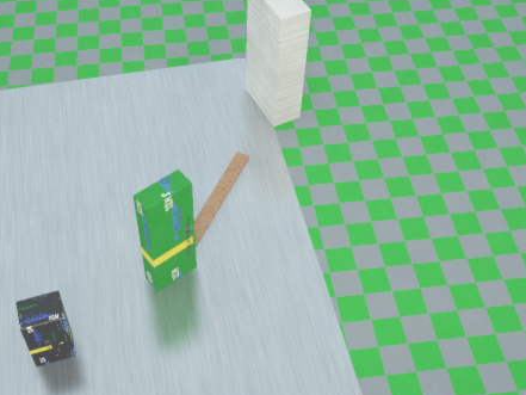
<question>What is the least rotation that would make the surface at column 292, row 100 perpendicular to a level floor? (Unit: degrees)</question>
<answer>0</answer>
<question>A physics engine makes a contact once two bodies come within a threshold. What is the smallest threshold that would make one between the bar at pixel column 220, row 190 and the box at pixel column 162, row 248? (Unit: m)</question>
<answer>0.011</answer>
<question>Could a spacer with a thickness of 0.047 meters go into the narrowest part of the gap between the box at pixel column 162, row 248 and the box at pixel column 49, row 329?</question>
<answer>Yes</answer>
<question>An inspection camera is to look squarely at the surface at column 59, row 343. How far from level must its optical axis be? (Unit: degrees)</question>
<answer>0</answer>
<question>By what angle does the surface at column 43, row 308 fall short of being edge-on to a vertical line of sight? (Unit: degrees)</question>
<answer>90</answer>
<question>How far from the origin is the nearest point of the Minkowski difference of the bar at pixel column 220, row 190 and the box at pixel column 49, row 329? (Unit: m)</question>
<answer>0.136</answer>
